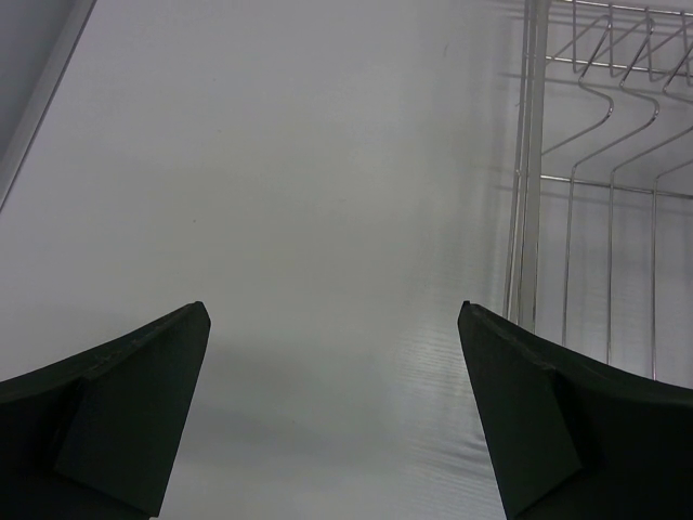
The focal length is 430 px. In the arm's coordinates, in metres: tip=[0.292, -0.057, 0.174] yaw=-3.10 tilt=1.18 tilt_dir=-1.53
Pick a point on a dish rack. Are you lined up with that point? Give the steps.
Dish rack: pixel (602, 189)
Where the gripper would land if lowered straight down: (341, 356)
Gap right in the picture ≈ 0.211 m
Gap up in the picture ≈ 0.127 m
Picture right, in the arm's axes = (cos(yaw), sin(yaw)) = (cos(-3.10), sin(-3.10)) = (-0.999, -0.042)
Picture up, in the arm's axes = (-sin(yaw), cos(yaw)) = (0.042, -0.999)
Move = gap right · picture right + gap up · picture up = 0.211 · (-0.999, -0.042) + 0.127 · (0.042, -0.999) = (-0.205, -0.136) m
Target = tip + move = (0.292, -0.057) + (-0.205, -0.136) = (0.087, -0.193) m
Distance to move = √((-0.205)² + (-0.136)²) = 0.246 m
Lined up (within 0.02 m)? 0.246 ≥ 0.02, so no
